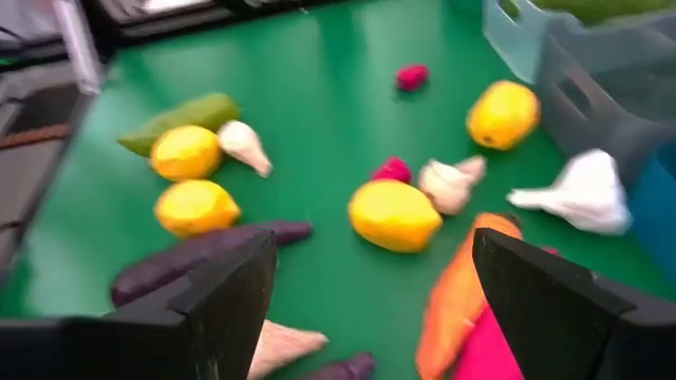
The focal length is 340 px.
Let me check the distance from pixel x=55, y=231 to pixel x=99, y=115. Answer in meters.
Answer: Estimated: 0.188 m.
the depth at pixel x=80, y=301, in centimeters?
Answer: Roughly 30.5 cm from the viewpoint.
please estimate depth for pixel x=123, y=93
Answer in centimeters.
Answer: It's roughly 49.7 cm from the lens.
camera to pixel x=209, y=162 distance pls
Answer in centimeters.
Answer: It's about 34.8 cm away.
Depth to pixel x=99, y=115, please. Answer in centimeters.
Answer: About 47.2 cm.
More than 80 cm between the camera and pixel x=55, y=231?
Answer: No.
